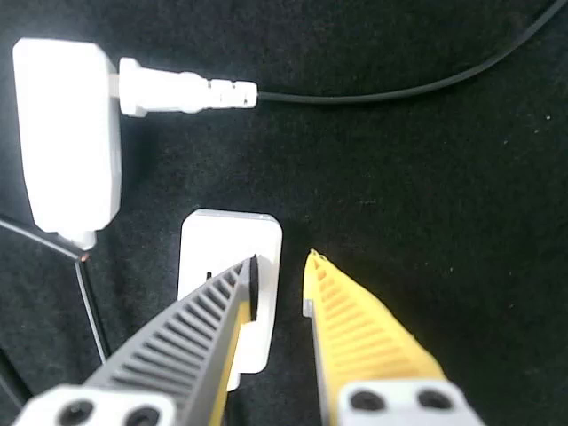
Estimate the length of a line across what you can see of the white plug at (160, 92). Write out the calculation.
Real span ~ 3.3 cm
Edges: (117, 84), (236, 108)
Apparent span = sqrt((236 - 117)**2 + (108 - 84)**2) = 121 px
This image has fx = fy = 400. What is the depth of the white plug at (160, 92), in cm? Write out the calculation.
Distance = focal length * real span / apparent span = 400 * 3.3 / 121 = 10.9 cm
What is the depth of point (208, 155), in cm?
12.6
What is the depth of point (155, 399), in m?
0.07
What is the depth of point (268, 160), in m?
0.13
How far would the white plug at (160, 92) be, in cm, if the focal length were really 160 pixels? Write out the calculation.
Distance = focal length * real span / apparent span = 160 * 3.3 / 121 = 4.4 cm
